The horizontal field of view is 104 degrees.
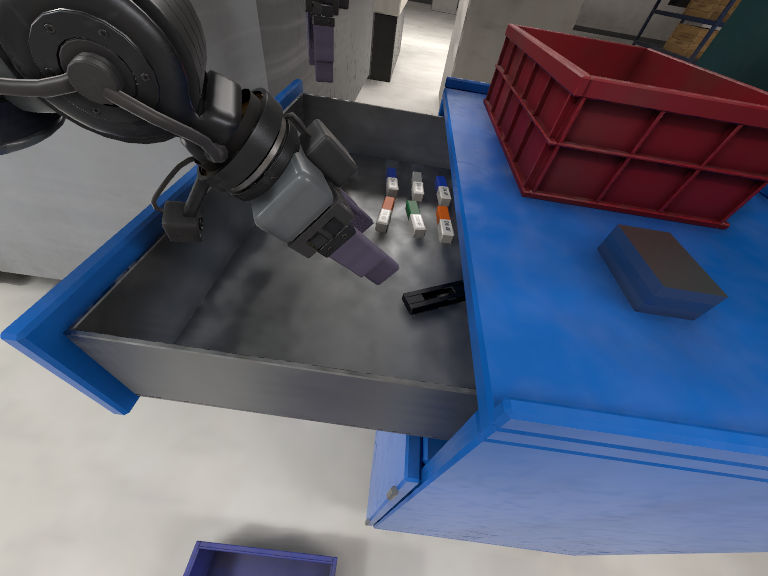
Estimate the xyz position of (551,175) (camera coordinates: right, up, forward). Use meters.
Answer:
(0.189, 0.127, 0.338)

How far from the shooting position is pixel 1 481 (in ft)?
2.456

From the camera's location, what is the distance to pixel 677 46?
7.247m

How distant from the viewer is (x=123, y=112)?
0.446 ft

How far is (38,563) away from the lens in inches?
26.15

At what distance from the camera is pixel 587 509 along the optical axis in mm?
303

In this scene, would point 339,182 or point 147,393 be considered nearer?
point 339,182

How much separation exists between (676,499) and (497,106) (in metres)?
0.563

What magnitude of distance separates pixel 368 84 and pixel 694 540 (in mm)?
4086

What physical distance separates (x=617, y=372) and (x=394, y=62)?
4.702 m

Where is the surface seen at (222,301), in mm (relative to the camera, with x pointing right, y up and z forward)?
(-210, -18, 389)

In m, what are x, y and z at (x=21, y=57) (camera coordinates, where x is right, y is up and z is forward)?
(-0.141, 0.090, 0.117)

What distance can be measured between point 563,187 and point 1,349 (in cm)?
159.6

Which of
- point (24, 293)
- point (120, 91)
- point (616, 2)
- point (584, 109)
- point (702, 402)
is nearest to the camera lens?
point (120, 91)

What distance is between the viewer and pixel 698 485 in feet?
0.680

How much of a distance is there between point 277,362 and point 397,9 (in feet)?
13.363

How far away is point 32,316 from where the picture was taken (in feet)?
0.675

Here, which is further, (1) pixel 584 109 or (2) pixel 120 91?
(1) pixel 584 109

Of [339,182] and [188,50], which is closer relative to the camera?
[188,50]

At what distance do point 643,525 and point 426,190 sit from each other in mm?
603

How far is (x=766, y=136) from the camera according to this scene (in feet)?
0.953

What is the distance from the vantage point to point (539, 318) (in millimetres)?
227

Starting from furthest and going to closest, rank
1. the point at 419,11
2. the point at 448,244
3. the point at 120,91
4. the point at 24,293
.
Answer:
1. the point at 419,11
2. the point at 24,293
3. the point at 448,244
4. the point at 120,91
